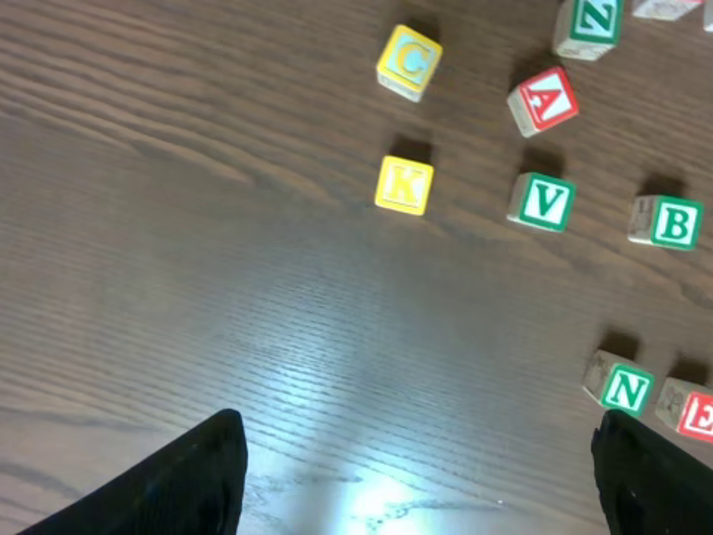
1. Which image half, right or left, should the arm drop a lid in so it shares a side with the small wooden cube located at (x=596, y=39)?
right
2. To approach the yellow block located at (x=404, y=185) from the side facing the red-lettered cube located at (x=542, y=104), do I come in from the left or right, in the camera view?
right
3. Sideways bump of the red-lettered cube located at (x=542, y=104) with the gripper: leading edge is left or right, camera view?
right
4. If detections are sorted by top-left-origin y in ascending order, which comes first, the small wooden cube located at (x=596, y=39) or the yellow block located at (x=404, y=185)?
the small wooden cube
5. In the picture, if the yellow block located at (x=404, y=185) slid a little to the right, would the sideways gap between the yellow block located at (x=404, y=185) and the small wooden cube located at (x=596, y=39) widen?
no
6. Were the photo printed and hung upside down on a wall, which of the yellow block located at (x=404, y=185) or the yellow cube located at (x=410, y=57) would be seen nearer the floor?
the yellow cube
